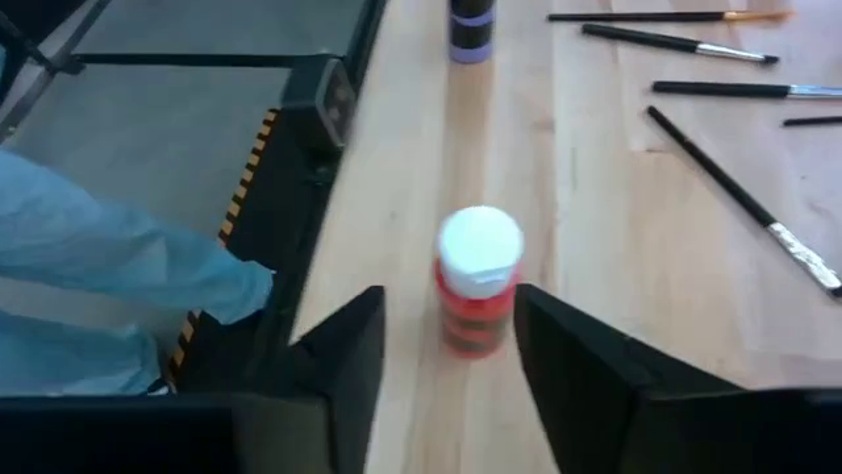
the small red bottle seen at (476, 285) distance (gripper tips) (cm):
3.4
